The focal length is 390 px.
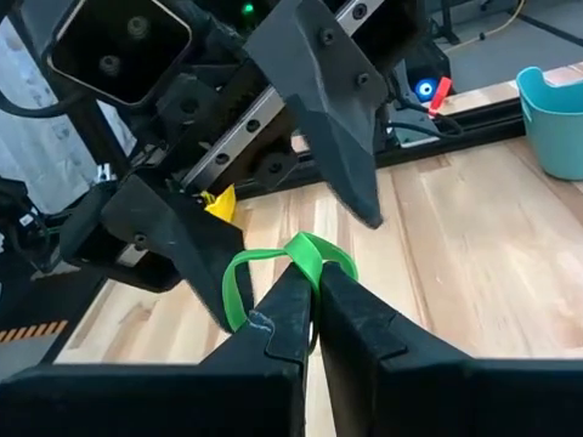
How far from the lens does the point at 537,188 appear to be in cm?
40.1

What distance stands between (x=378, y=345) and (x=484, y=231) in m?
0.35

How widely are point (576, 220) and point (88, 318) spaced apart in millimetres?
508

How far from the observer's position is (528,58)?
8.541 ft

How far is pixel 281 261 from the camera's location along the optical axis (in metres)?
0.43

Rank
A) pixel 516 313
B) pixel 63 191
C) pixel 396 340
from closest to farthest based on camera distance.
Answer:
pixel 396 340, pixel 516 313, pixel 63 191

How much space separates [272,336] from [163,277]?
0.16 metres

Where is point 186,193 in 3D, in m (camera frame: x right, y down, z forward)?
(-0.047, -0.011, 0.177)

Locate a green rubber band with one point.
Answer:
(306, 254)

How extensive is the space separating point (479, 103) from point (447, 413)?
0.61 metres

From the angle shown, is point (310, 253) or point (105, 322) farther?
point (105, 322)

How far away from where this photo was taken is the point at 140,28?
146mm

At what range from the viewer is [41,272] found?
2.31 metres

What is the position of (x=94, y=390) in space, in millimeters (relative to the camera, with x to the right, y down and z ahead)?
(-17, 15, 33)

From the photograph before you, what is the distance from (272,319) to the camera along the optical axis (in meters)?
0.07

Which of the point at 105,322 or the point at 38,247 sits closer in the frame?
the point at 105,322

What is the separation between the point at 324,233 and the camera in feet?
1.46

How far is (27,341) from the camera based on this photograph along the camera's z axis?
1.81 metres
